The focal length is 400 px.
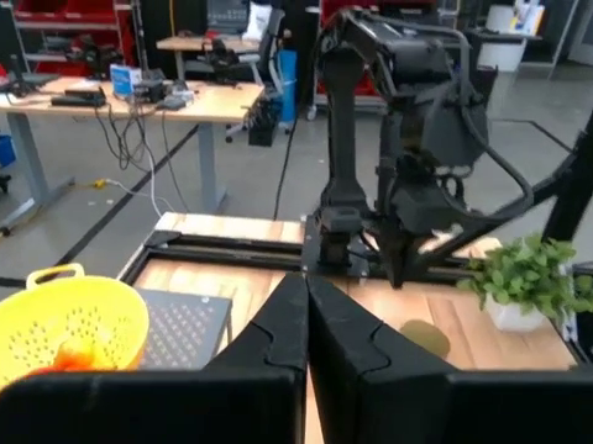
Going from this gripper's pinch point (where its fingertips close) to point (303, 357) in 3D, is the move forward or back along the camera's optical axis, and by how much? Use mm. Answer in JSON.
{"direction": "back", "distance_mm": 45}

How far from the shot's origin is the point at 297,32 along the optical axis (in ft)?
13.77

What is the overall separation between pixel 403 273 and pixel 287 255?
0.33 meters

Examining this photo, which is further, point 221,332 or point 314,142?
point 314,142

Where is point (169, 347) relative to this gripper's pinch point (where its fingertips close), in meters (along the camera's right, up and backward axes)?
(-0.132, -0.108, -0.289)

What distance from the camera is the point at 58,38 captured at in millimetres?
3975

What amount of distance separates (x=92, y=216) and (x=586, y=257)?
304.4 cm

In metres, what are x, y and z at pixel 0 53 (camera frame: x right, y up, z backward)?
(-3.354, 1.914, -4.284)

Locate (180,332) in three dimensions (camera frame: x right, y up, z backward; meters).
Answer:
(-0.123, -0.118, -0.416)

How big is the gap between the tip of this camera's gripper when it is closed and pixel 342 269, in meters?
0.65

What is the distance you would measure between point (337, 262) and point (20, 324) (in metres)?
0.52

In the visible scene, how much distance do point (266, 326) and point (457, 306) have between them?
70.5 cm

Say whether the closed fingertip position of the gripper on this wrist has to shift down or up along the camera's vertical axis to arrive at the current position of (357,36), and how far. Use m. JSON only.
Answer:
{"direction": "up", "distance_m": 0.266}

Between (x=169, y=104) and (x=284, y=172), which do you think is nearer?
(x=169, y=104)

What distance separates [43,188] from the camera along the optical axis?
2614 mm

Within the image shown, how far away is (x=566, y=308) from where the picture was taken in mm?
579

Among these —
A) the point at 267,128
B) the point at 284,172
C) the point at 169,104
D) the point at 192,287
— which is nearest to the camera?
the point at 192,287

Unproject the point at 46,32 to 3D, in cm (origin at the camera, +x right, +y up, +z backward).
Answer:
(-264.3, 200.5, -403.1)

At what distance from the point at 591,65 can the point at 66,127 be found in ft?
21.88

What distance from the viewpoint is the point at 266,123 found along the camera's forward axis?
2142mm

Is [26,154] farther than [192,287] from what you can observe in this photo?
Yes

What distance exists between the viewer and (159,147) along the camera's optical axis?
3.49 metres

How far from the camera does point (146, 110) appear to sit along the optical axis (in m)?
1.91

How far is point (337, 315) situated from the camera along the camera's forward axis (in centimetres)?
8.0

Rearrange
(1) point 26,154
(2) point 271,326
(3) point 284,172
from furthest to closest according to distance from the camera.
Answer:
(3) point 284,172
(1) point 26,154
(2) point 271,326

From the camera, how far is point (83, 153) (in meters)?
3.37

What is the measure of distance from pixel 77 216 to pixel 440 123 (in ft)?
8.73
